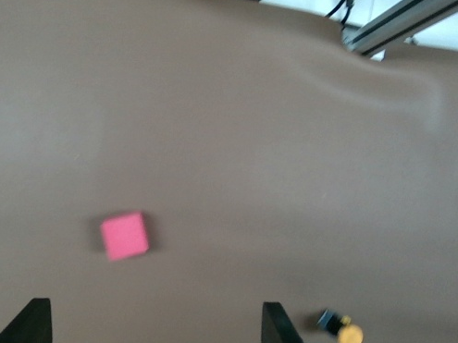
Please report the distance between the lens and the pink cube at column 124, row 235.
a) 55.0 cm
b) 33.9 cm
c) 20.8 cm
a
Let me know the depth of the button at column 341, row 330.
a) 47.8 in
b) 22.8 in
b
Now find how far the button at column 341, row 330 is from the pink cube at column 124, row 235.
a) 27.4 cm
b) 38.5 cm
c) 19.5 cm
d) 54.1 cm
b
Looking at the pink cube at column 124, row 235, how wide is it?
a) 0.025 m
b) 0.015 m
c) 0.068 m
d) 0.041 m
c
